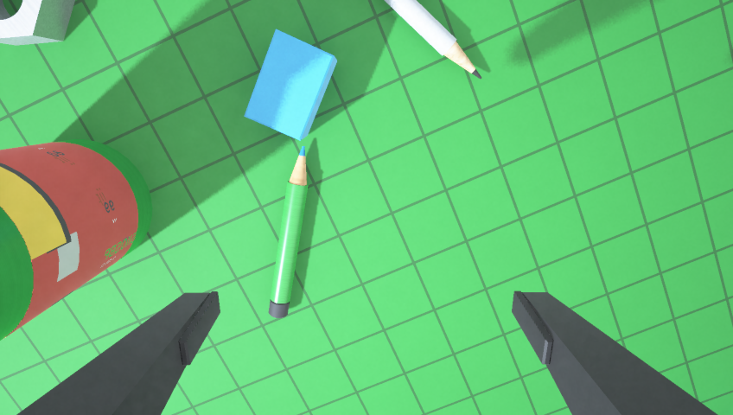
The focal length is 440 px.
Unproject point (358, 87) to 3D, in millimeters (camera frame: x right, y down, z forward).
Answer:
(-4, -58, 213)

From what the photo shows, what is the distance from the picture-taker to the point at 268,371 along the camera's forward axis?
250 millimetres

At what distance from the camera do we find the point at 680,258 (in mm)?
238

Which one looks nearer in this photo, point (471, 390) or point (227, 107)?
point (227, 107)

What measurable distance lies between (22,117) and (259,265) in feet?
0.444

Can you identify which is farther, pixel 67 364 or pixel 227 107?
pixel 67 364

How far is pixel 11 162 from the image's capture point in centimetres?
15.8

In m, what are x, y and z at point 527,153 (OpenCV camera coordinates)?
(0.082, -0.027, 0.222)

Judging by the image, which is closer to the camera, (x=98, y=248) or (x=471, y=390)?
(x=98, y=248)

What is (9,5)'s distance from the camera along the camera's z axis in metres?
0.202

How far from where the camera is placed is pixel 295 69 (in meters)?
0.184

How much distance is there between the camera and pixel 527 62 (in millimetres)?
212

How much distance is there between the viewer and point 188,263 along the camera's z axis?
0.234 meters

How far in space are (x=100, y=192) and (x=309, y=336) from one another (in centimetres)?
12.7

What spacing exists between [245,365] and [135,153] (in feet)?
0.424

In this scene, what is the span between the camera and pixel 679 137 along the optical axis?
0.727 feet

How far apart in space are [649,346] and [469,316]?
0.106 meters

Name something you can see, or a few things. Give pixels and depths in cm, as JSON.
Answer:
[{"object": "block", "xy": [290, 86], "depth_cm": 18.5}, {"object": "pen", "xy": [289, 239], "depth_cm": 22.1}]
